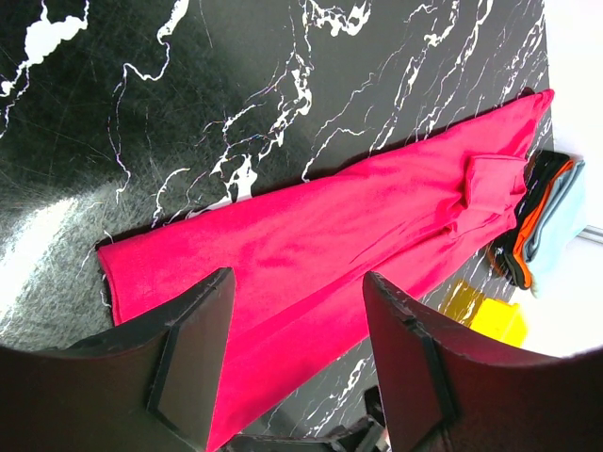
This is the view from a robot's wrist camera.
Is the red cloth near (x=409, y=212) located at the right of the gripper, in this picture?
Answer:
yep
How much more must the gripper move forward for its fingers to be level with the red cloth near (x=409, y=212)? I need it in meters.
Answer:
0.183 m
